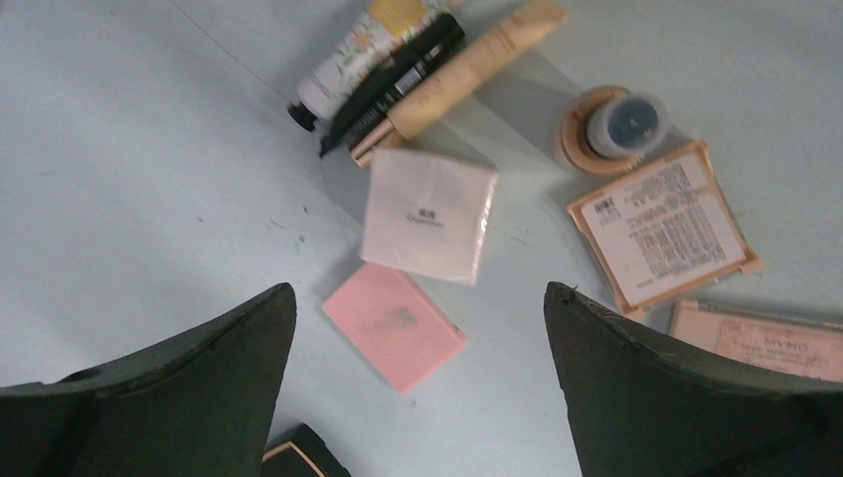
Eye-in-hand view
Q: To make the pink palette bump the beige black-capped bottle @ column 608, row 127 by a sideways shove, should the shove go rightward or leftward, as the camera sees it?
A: rightward
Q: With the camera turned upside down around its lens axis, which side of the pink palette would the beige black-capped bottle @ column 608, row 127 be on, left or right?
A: left
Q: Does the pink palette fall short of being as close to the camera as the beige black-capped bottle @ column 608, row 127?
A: yes
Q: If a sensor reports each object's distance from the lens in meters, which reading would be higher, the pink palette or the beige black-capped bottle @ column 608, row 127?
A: the pink palette
